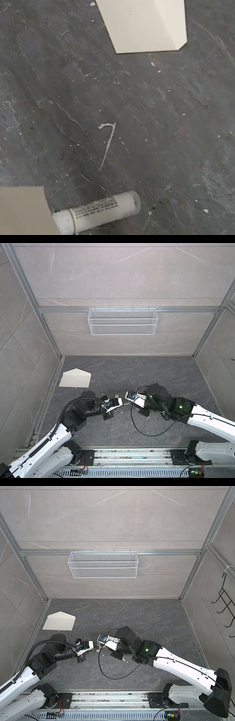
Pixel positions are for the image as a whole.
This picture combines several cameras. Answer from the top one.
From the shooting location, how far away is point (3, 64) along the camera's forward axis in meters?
0.402

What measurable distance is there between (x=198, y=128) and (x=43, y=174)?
0.236 m

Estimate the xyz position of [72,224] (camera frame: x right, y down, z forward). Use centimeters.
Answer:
(-4.7, 10.2, 30.6)

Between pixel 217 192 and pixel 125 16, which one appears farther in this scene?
pixel 125 16

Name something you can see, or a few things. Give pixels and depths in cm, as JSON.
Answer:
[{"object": "cream-white envelope", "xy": [137, 0], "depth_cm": 56.2}, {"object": "small white tube", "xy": [98, 212], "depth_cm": 32.0}]

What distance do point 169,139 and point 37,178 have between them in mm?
188

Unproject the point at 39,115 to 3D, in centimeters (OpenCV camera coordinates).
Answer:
(-9.8, -0.1, 38.3)

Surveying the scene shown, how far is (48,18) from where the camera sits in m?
0.470

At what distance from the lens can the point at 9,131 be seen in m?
0.357

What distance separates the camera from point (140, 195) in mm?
375

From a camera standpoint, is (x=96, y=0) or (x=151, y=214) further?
(x=96, y=0)

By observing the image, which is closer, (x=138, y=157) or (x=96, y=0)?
(x=138, y=157)

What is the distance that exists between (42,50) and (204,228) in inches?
11.85

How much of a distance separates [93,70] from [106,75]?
0.064 ft

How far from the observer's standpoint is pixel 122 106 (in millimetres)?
437

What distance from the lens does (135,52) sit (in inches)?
19.61

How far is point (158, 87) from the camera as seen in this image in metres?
0.479

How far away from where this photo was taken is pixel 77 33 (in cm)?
47.6
